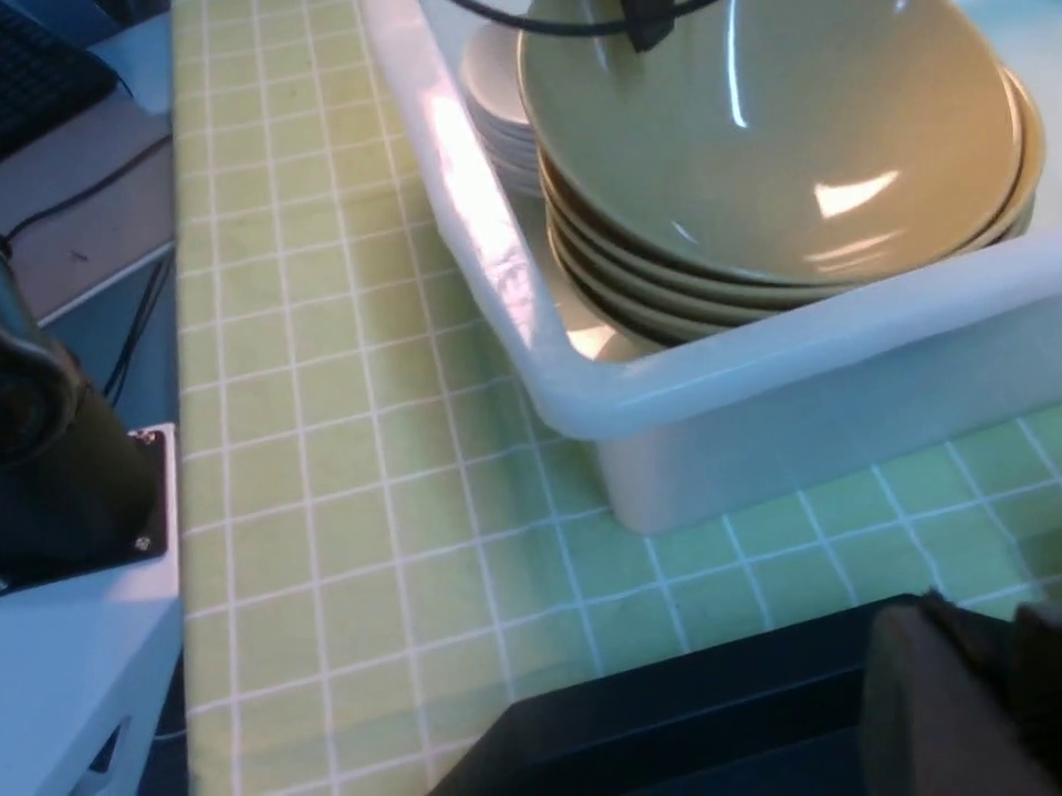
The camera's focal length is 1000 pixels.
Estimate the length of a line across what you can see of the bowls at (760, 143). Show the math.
True size ~ 20.2 cm
Edge pixels: (540, 143), (1020, 143)
Apparent size = 1020 - 540 = 480 px
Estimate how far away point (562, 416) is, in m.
0.354
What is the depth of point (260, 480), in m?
0.516
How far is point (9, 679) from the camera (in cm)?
48.8
